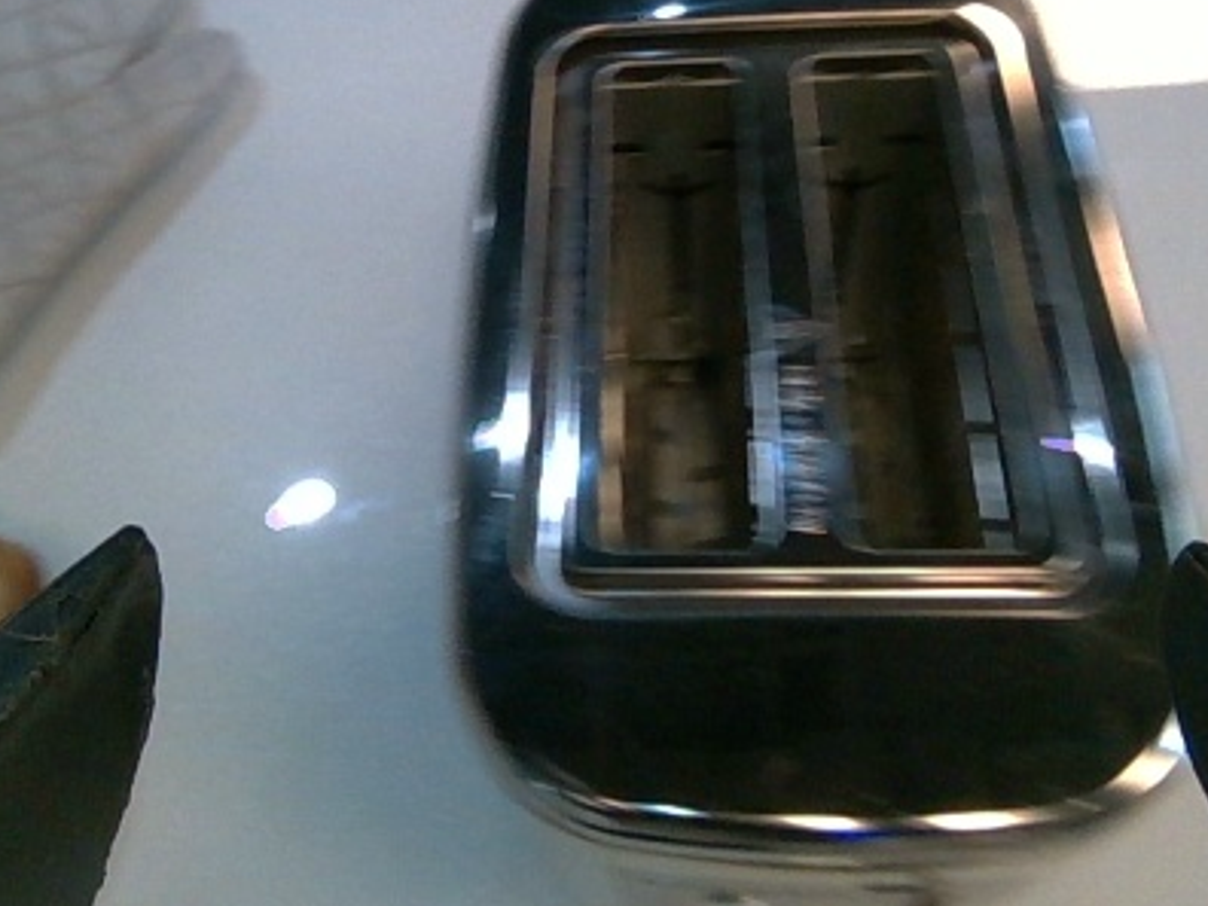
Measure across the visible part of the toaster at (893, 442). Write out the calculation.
Actual span ~ 14.9 cm
Edges: (462, 442), (1166, 442)
Span in pixels = 1166 - 462 = 704 px
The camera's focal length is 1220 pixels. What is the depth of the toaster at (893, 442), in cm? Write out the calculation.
Distance = focal length * actual span / span in pixels = 1220 * 14.9 / 704 = 25.8 cm
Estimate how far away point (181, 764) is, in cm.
42.0
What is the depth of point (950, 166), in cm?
31.1
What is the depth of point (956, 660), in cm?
22.9
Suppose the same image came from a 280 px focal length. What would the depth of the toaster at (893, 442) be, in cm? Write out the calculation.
Distance = focal length * actual span / span in pixels = 280 * 14.9 / 704 = 5.9 cm
